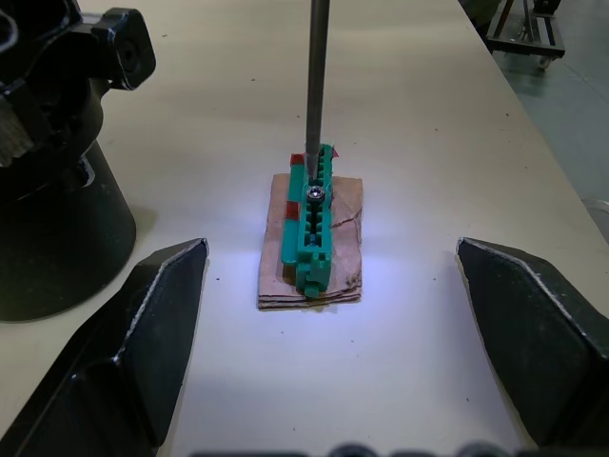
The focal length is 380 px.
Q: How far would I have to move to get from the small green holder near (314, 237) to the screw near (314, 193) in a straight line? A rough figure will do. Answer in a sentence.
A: I get 11 mm.
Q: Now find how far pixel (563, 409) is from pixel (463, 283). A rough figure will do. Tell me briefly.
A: Straight line: 42 mm.
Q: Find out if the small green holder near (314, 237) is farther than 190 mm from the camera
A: No.
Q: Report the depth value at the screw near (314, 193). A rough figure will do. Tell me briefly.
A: 97 mm.
